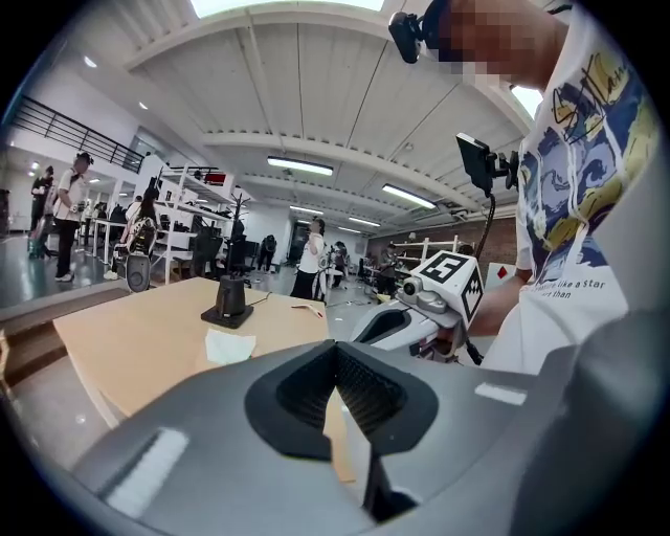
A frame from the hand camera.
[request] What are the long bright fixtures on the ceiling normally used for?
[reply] Lighting the room
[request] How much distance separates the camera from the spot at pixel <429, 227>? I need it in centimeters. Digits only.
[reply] 431
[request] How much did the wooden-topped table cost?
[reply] I can't tell the table's price from the photo.
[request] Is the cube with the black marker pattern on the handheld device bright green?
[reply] No, the cube with the black marker pattern is white.
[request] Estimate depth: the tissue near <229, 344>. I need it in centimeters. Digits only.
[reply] 33
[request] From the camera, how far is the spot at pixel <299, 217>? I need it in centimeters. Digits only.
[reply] 505
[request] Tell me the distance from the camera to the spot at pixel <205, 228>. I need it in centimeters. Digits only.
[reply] 175
